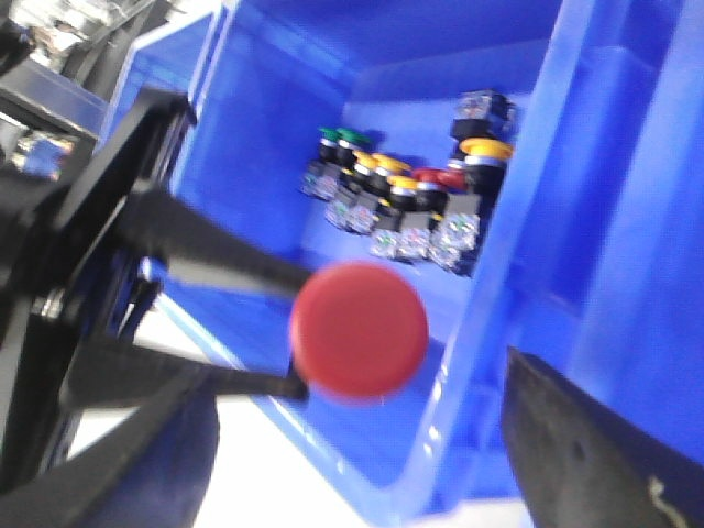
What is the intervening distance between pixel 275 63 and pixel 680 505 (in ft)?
1.79

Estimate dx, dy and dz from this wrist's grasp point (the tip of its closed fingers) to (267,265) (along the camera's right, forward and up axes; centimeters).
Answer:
(-2.8, 5.0, 2.8)

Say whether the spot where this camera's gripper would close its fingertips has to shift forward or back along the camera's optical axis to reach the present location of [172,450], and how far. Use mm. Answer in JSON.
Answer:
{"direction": "back", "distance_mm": 25}

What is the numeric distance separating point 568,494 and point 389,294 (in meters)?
0.06

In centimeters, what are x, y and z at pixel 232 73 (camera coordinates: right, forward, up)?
(-12.1, 52.9, 17.5)

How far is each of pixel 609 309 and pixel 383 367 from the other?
7.9 centimetres

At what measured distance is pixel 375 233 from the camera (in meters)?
0.46

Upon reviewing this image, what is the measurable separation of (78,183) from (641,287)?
0.565ft

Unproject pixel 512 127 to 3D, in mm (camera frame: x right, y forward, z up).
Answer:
(110, 381, 88)

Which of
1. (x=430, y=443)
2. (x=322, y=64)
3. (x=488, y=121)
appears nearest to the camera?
(x=430, y=443)

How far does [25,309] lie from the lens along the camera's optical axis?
14.8 centimetres

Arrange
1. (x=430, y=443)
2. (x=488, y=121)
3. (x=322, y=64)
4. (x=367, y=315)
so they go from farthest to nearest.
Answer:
(x=322, y=64)
(x=488, y=121)
(x=430, y=443)
(x=367, y=315)

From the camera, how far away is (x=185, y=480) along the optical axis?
0.10 metres

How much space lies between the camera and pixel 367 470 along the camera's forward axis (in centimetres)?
22.6

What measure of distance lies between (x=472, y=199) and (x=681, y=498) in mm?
291

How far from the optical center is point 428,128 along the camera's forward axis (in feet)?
1.54

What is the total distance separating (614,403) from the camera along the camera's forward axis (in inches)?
6.36

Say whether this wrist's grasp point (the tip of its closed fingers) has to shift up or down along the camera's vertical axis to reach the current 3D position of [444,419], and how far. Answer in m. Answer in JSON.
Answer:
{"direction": "down", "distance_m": 0.027}

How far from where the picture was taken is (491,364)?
197 millimetres

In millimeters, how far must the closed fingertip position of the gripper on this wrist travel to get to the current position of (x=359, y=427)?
161

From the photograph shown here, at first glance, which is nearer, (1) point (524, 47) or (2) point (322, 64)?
(1) point (524, 47)

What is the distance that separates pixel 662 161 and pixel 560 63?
58 mm

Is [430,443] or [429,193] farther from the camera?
[429,193]

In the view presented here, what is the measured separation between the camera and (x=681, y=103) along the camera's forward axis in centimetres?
15.8

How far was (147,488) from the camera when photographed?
3.28 inches

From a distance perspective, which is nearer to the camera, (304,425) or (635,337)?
(635,337)

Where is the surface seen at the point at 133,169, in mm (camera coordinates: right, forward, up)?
(-72, 176, 27)
